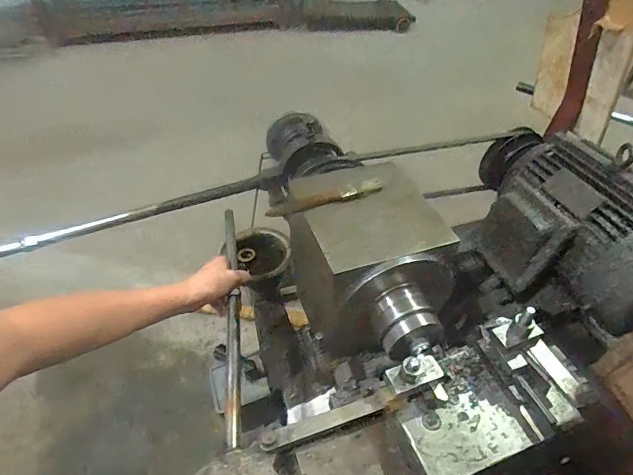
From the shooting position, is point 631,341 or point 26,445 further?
point 26,445

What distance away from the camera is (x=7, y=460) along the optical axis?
1.210 metres

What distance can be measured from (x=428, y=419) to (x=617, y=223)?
373 mm

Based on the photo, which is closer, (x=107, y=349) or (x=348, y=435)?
(x=348, y=435)

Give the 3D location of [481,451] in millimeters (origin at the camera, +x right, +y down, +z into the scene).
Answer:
(159, 206, 393)

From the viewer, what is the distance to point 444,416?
41.8cm

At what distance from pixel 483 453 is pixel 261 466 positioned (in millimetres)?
216

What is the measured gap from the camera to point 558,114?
2.859 feet

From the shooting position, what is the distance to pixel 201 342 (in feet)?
5.075

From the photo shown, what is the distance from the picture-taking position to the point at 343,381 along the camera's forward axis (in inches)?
20.39

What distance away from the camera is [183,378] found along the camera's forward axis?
145.0cm

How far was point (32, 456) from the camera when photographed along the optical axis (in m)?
1.233

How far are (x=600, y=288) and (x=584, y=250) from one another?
56 millimetres

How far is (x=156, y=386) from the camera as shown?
142.8 centimetres

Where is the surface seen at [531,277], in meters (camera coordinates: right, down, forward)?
(0.314, 0.059, 0.594)

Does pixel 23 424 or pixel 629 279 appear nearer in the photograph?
pixel 629 279

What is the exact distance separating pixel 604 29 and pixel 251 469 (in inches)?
34.04

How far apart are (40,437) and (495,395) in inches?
53.97

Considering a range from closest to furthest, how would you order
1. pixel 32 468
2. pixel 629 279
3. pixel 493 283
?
pixel 629 279 < pixel 493 283 < pixel 32 468

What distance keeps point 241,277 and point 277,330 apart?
177 mm

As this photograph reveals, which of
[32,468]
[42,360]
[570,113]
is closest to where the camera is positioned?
[42,360]

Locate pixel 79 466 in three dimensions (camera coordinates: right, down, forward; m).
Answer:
(-0.689, 0.668, 1.244)

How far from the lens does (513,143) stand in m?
0.735
